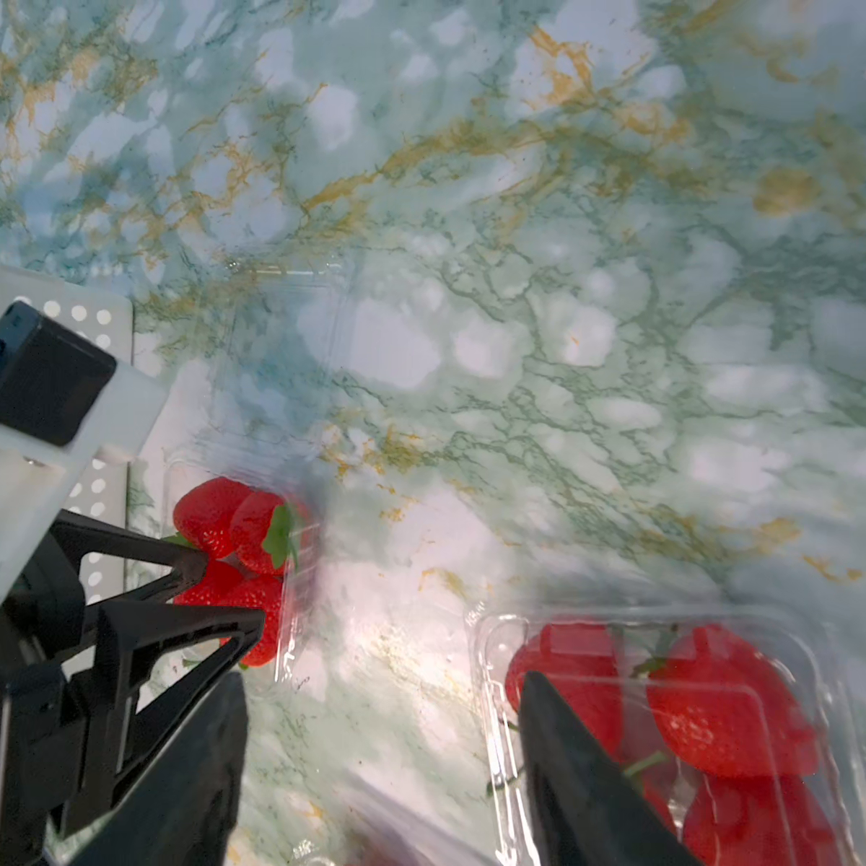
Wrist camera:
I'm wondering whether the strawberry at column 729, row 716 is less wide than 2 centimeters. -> no
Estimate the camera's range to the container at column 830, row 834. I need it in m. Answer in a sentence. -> The camera is separated from the container at column 830, row 834 by 0.135 meters.
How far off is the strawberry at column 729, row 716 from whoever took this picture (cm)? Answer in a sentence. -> Along the camera's viewing axis, the strawberry at column 729, row 716 is 13.7 centimeters out.
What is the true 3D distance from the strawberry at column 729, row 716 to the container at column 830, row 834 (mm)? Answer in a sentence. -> From the strawberry at column 729, row 716 to the container at column 830, row 834 it is 40 millimeters.
